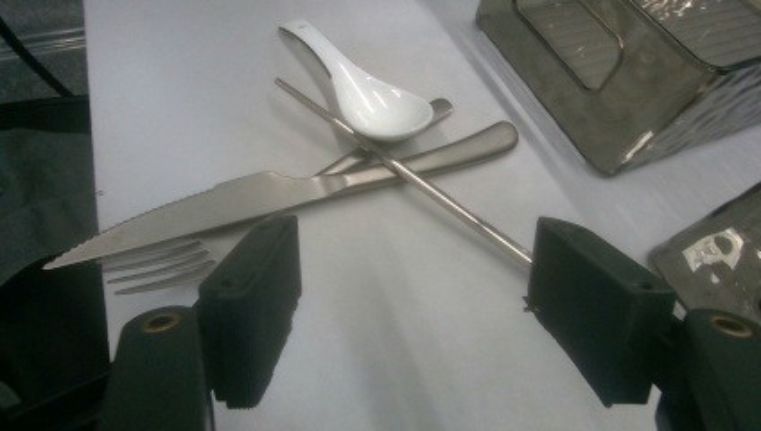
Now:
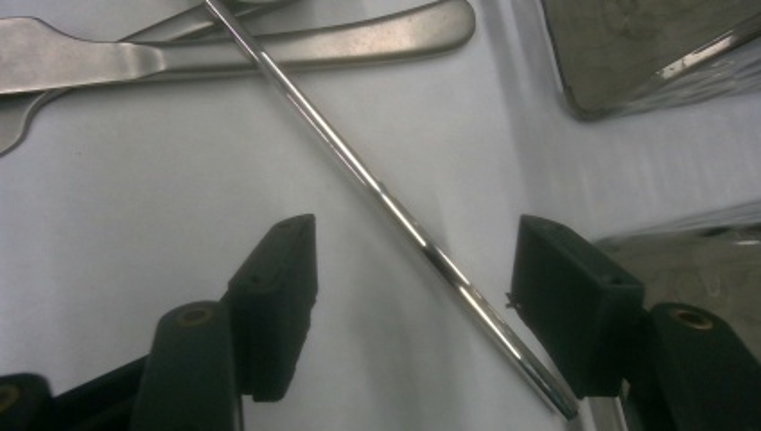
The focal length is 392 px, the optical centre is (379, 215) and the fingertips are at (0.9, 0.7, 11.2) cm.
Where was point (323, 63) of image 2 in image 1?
[435, 169]
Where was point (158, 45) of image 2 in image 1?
[340, 174]
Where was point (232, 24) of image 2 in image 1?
[382, 153]
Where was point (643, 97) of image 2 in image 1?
[636, 154]
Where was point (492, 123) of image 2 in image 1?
[549, 190]
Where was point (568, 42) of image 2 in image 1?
[577, 134]
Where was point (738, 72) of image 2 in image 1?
[691, 126]
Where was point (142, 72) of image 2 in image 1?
[331, 191]
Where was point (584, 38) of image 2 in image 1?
[586, 129]
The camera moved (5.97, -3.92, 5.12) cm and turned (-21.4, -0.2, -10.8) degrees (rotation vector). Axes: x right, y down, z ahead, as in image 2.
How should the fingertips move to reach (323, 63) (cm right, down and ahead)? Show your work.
In image 1: (435, 169)
Lens distortion: small
Without the rotation = (435, 169) rotated by (21.4, 0.2, 10.8) degrees = (467, 20)
Parallax in x = 467 - 323 = 144 px
Pixels from centre = 467 - 379 = 88 px
Depth = (focal length · move right - pixels from centre · move ahead) / parallax = (392 · 5.97 - 88 · 5.12) / 144 = (2340.24 - 450.56) / 144 = 1889.68 / 144 = 13.1 cm
Right of the camera = (x - centre x) · depth / focal length = (323 - 379) · 13.1 / 392 = -1.9 cm
Down from the camera = (y - centre y) · depth / focal length = (63 - 215) · 13.1 / 392 = -5.1 cm
Offset = (right, down, depth) - fingertips = (-1.9, -5.1, 13.1) - (0.9, 0.7, 11.2) = (-2.8, -5.8, 1.9) cm
If I closed now, would that point be between the fingertips? no
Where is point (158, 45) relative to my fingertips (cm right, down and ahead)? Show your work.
In image 1: (340, 174)
Lens distortion: small
Without the rotation = (340, 174) rotated by (21.4, 0.2, 10.8) degrees = (361, 5)
Parallax in x = 361 - 158 = 203 px
Pixels from centre = 361 - 379 = -18 px
Depth = (focal length · move right - pixels from centre · move ahead) / parallax = (392 · 5.97 - (-18) · 5.12) / 203 = (2340.24 - (-92.16)) / 203 = 2432.4 / 203 = 12.0 cm
Right of the camera = (x - centre x) · depth / focal length = (158 - 379) · 12.0 / 392 = -6.8 cm
Down from the camera = (y - centre y) · depth / focal length = (45 - 215) · 12.0 / 392 = -5.2 cm
Offset = (right, down, depth) - fingertips = (-6.8, -5.2, 12.0) - (0.9, 0.7, 11.2) = (-7.7, -5.9, 0.8) cm
If I closed now, would that point be between the fingertips? no
